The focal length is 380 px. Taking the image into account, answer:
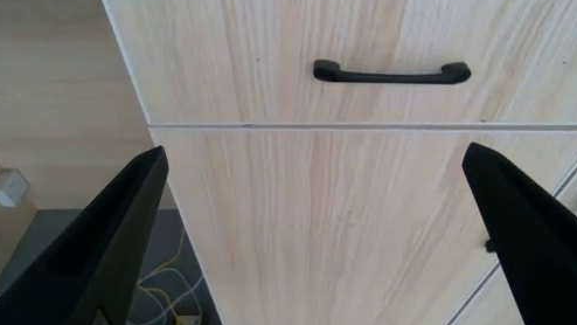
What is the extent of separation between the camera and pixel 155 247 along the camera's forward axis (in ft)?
4.192

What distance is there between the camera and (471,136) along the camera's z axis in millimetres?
426

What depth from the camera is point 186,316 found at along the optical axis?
115.5 cm

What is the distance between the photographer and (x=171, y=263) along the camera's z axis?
4.097 ft
